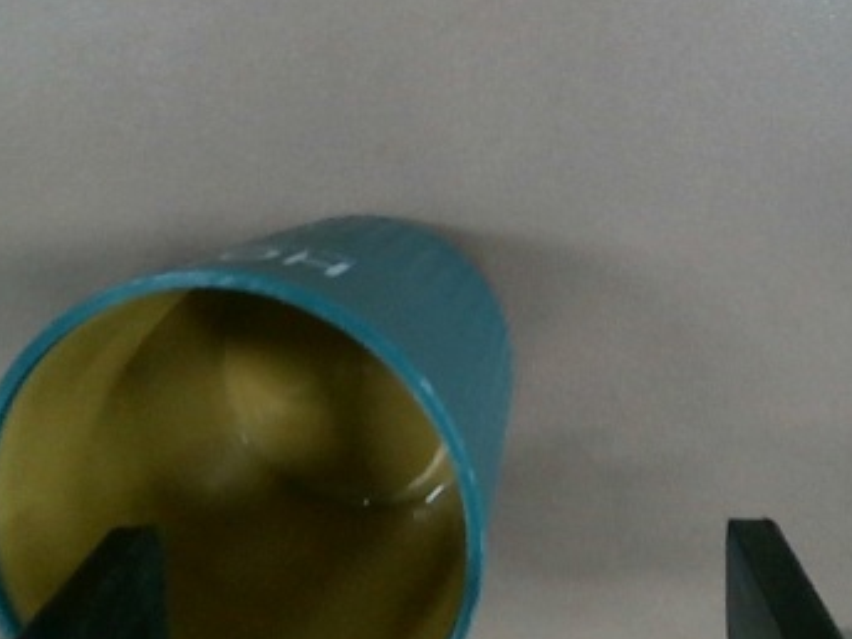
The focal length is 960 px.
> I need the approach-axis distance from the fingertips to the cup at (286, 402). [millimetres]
about 75 mm
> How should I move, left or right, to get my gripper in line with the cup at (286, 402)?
left
